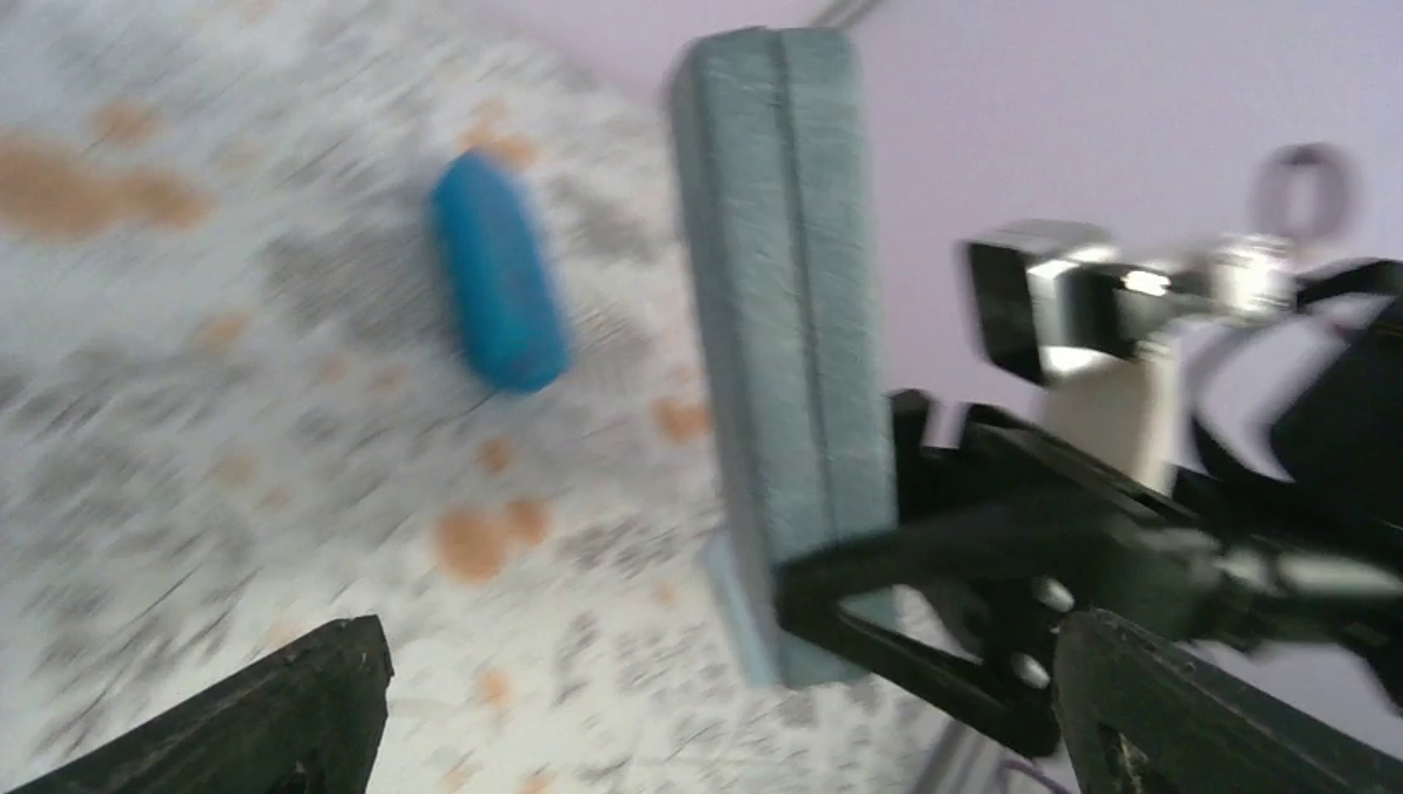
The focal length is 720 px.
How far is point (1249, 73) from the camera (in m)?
0.62
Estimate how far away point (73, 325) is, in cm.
25.9
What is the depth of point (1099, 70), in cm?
67.6
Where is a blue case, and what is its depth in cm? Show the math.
Pixel: (503, 290)
Edges: (452, 282), (542, 263)
Size in the image = sqrt((542 - 452)**2 + (282 - 263)**2) = 92 px
True size ~ 5.3 cm
Depth = focal length * true size / size in the image = 720 * 5.3 / 92 = 41.5 cm
